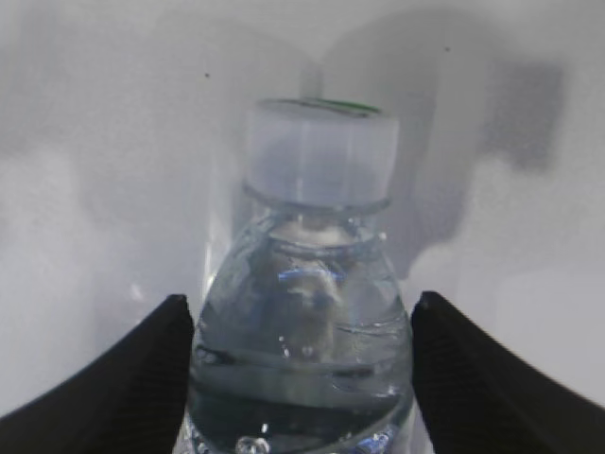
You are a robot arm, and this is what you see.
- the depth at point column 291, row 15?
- About 0.112 m.
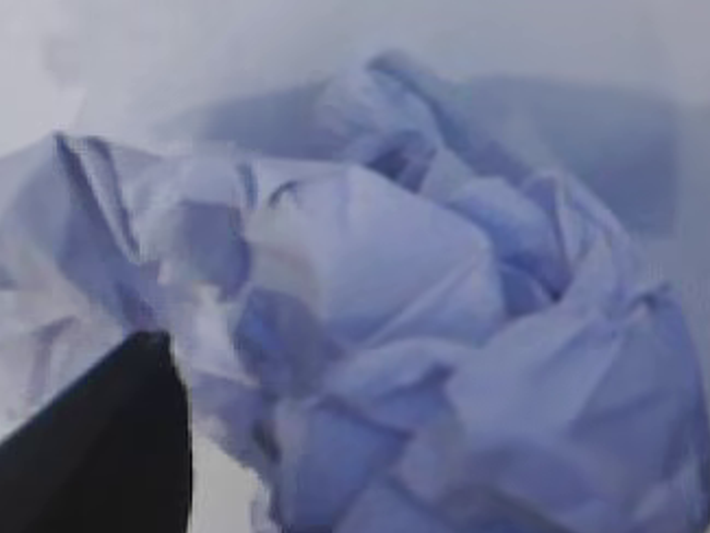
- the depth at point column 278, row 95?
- About 0.150 m.
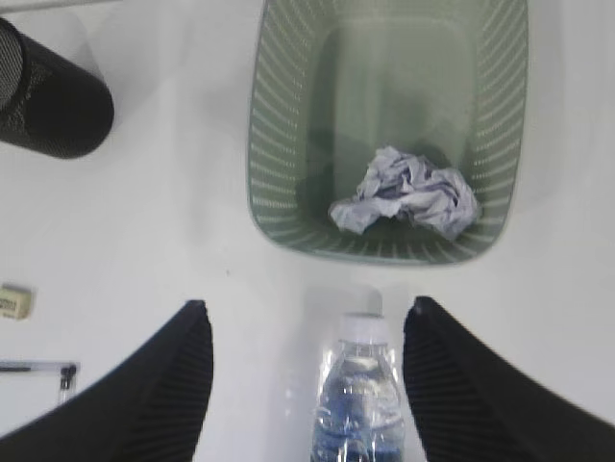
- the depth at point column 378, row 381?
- About 0.309 m.
